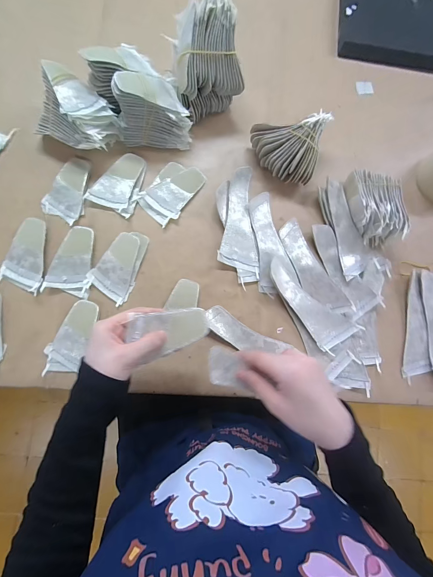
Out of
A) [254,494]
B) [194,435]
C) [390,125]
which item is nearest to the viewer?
[254,494]

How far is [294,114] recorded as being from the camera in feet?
1.590

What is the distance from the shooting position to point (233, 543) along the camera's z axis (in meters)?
0.212

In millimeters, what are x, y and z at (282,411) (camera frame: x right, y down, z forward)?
(71, 132, 300)

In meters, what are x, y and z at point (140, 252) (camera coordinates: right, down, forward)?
(-0.113, -0.054, 0.417)

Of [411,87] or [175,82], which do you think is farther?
[411,87]

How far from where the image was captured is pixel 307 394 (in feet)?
0.958

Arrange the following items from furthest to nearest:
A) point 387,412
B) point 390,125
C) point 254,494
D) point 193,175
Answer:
point 387,412, point 390,125, point 193,175, point 254,494

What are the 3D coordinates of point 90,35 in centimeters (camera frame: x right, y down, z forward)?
(-20.4, -41.1, 45.6)

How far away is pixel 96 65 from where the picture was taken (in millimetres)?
368

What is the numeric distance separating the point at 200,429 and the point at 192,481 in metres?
0.145

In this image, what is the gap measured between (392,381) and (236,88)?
500mm

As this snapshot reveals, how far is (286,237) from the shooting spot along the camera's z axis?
44.6 centimetres

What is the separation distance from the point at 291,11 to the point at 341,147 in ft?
0.848

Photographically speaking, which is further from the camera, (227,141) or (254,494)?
(227,141)

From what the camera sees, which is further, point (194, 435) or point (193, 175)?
point (193, 175)

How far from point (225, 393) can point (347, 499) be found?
0.183 metres

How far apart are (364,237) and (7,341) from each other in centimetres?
55.4

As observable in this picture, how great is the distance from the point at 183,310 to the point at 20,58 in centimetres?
46.9

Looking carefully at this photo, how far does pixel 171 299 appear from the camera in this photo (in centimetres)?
41.2

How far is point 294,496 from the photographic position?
0.271 metres

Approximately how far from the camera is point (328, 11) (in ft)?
1.676

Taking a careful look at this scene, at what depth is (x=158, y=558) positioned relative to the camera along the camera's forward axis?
0.196 m
